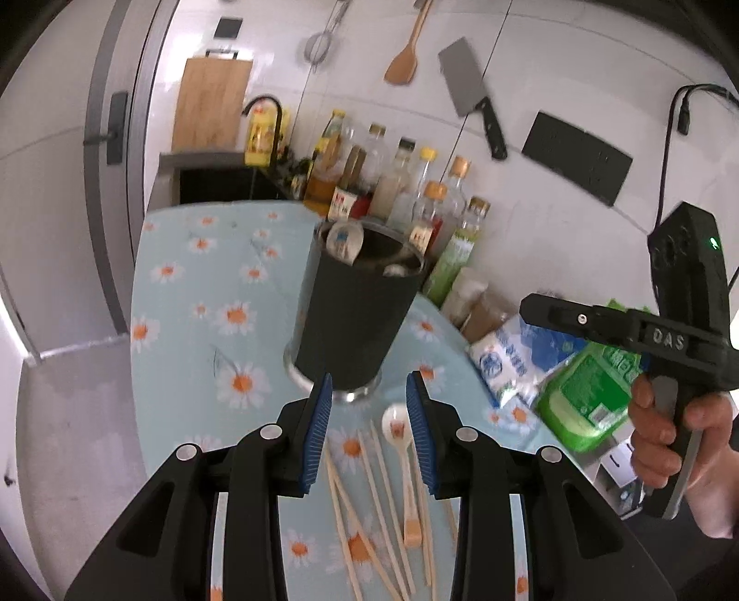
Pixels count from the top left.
Who's farther from the camera here, the black utensil holder at <360, 315> or the green pack at <587, 398>? Format: JSON Answer: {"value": "green pack"}
Tell me which of the white spoon at <398, 426> and the daisy tablecloth at <194, 296> sits nearer to the lens. Format: JSON Answer: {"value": "white spoon"}
Is point <178, 229> farther from the camera than the sink at <217, 185>? Format: JSON Answer: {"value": false}
Work out how far the black utensil holder at <360, 315> is from the white spoon at <398, 426>. (Unit: meters) Format: JSON Answer: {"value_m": 0.142}
What's the depth to point <279, 255>? (Unit: meters) Format: JSON Answer: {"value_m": 0.489}
Checking: how far is point <341, 217> from my camera right now? (Unit: meters) Format: JSON Answer: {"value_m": 0.613}
what's the real distance the sink at <217, 185> to point <318, 333>
(Unit: meters) Format: JSON Answer: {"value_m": 0.936}
So how far away from us is point <318, 333> in this picture? (Unit: meters) Format: JSON Answer: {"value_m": 0.255}
